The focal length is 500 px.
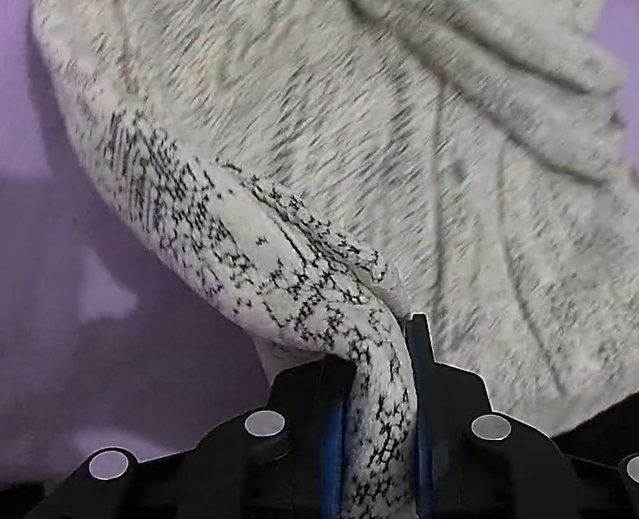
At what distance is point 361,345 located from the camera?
0.309 feet

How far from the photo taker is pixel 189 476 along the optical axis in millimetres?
69

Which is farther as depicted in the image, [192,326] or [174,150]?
[192,326]

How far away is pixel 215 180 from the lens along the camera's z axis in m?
0.11

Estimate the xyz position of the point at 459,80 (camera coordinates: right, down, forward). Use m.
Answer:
(0.088, -0.114, 0.294)

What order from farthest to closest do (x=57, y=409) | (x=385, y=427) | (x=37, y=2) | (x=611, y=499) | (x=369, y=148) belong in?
1. (x=369, y=148)
2. (x=57, y=409)
3. (x=37, y=2)
4. (x=385, y=427)
5. (x=611, y=499)

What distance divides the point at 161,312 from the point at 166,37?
0.12 metres

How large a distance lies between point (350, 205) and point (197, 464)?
0.21 metres

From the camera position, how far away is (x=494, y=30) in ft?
0.91

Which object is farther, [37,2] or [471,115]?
[471,115]

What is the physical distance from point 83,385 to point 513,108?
1.023ft

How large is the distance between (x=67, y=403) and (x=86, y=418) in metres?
0.01

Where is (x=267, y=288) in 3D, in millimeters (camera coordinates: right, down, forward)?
(-11, 6, 104)

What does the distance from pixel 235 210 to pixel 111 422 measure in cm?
15.3

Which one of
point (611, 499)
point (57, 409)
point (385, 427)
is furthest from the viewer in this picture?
point (57, 409)

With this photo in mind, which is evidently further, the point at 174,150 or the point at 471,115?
the point at 471,115

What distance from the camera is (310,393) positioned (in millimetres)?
91

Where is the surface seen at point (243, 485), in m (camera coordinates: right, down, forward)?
(-0.012, 0.033, 0.067)

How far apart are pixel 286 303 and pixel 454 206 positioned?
0.23 meters

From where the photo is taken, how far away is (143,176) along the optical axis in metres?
0.11

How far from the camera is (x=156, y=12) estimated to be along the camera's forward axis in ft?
0.63

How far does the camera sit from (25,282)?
183 millimetres

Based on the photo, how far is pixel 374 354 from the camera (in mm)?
93
